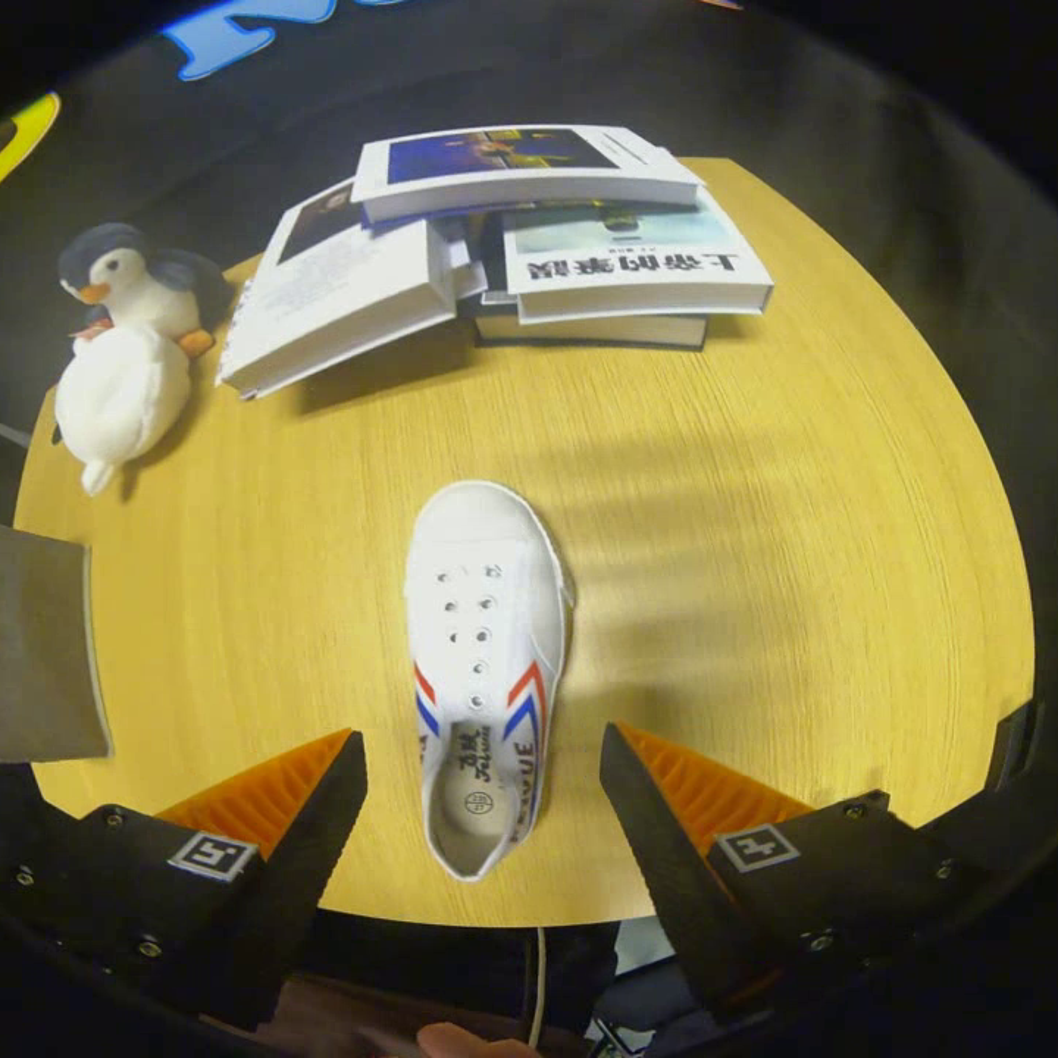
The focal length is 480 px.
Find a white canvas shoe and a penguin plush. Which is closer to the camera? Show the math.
White canvas shoe: pixel (485, 585), depth ≈ 24.4 cm
Penguin plush: pixel (146, 284), depth ≈ 32.9 cm
Compare the depths: 24.4 < 32.9
Closer: white canvas shoe
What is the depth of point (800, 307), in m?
0.291
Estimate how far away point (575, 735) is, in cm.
26.4
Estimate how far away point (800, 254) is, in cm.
30.2
